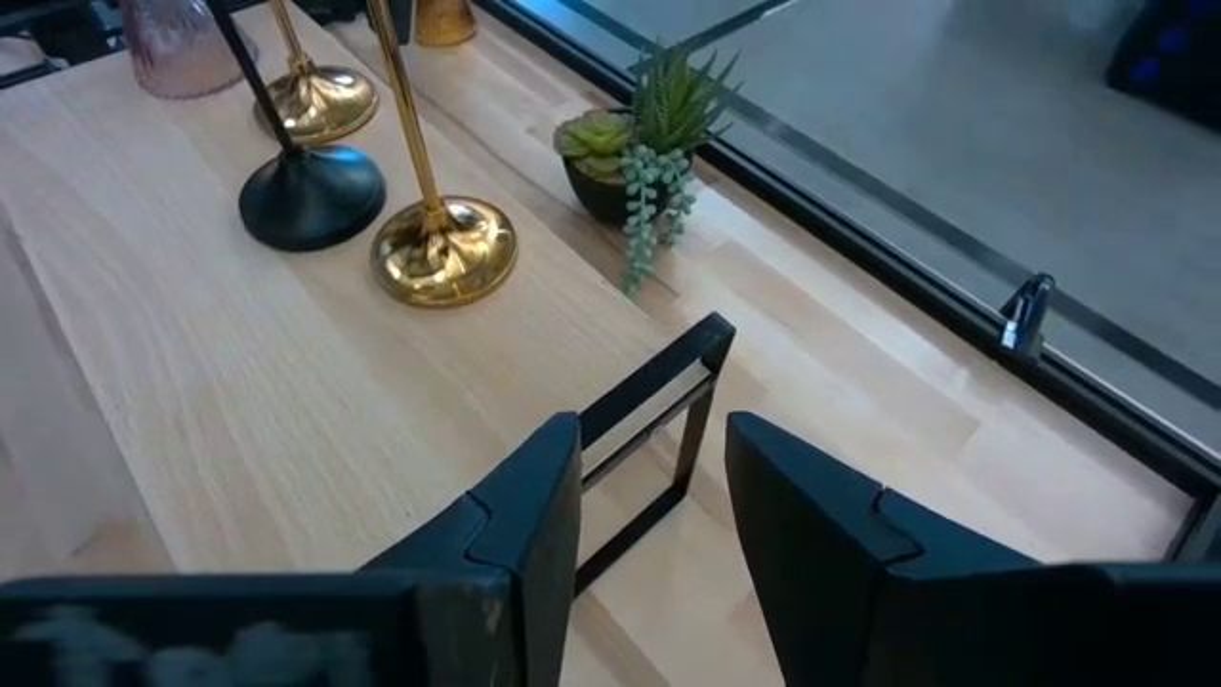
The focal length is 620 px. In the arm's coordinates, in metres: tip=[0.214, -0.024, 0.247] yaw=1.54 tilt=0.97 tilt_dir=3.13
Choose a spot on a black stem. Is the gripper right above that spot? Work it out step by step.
Black stem: at (281, 136)
Spot straight below the gripper: (646, 661)
Offset right in the image ≈ -0.166 m
Offset up in the image ≈ 0.195 m
Image right, in the arm's axes = (cos(yaw), sin(yaw)) = (cos(1.54), sin(1.54)) = (0.031, 1.000)
Image up, in the arm's axes = (-sin(yaw), cos(yaw)) = (-1.000, 0.031)
Move = offset right * image right + offset up * image up = -0.166 * (0.031, 1.000) + 0.195 * (-1.000, 0.031) = (-0.200, -0.160) m
Goal = tip + move = (0.214, -0.024) + (-0.200, -0.160) = (0.014, -0.184) m
Length of the move = sqrt((-0.200)^2 + (-0.160)^2) = 0.256 m
Lined up (within 0.02 m)? 0.256 >= 0.02, so no
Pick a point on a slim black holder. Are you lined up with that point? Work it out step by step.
Slim black holder: at (311, 199)
Spot straight below the gripper: (646, 661)
Offset right in the image ≈ -0.152 m
Offset up in the image ≈ 0.171 m
Image right, in the arm's axes = (cos(yaw), sin(yaw)) = (cos(1.54), sin(1.54)) = (0.031, 1.000)
Image up, in the arm's axes = (-sin(yaw), cos(yaw)) = (-1.000, 0.031)
Move = offset right * image right + offset up * image up = -0.152 * (0.031, 1.000) + 0.171 * (-1.000, 0.031) = (-0.176, -0.147) m
Goal = tip + move = (0.214, -0.024) + (-0.176, -0.147) = (0.038, -0.171) m
Length of the move = sqrt((-0.176)^2 + (-0.147)^2) = 0.229 m
Lined up (within 0.02 m)? 0.229 >= 0.02, so no
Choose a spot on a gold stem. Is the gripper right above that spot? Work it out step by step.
Gold stem: at (426, 178)
Spot straight below the gripper: (646, 661)
Offset right in the image ≈ -0.090 m
Offset up in the image ≈ 0.156 m
Image right, in the arm's axes = (cos(yaw), sin(yaw)) = (cos(1.54), sin(1.54)) = (0.031, 1.000)
Image up, in the arm's axes = (-sin(yaw), cos(yaw)) = (-1.000, 0.031)
Move = offset right * image right + offset up * image up = -0.090 * (0.031, 1.000) + 0.156 * (-1.000, 0.031) = (-0.159, -0.085) m
Goal = tip + move = (0.214, -0.024) + (-0.159, -0.085) = (0.055, -0.109) m
Length of the move = sqrt((-0.159)^2 + (-0.085)^2) = 0.180 m
Lined up (within 0.02 m)? 0.180 >= 0.02, so no
